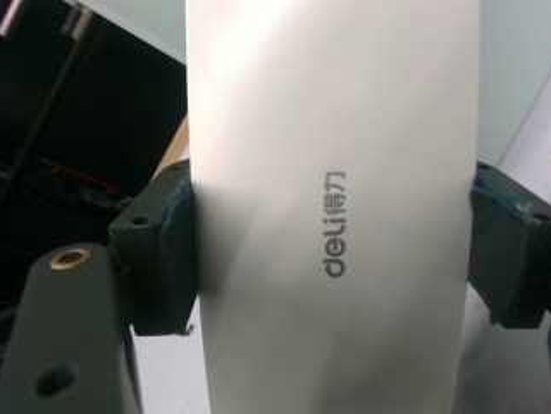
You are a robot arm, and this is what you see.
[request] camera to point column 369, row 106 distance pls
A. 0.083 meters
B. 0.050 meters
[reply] A
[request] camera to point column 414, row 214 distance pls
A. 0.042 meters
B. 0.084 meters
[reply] B
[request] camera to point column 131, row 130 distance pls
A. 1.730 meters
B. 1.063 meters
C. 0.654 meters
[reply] A
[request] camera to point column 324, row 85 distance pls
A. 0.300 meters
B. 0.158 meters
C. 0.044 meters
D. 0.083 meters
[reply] D
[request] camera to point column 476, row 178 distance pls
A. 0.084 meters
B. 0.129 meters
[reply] A
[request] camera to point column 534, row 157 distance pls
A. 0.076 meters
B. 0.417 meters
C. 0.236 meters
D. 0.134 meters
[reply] D
